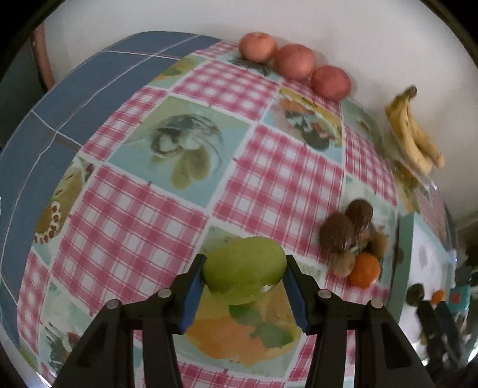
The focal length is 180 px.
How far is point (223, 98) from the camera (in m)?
0.197
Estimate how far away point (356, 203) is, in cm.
16.5
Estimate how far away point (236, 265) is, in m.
0.092
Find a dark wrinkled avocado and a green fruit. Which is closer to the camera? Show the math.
Dark wrinkled avocado: pixel (336, 235), depth: about 14.3 cm
Green fruit: pixel (241, 270), depth: about 9.1 cm
Depths: 9.1 < 14.3
Closer to the camera: green fruit
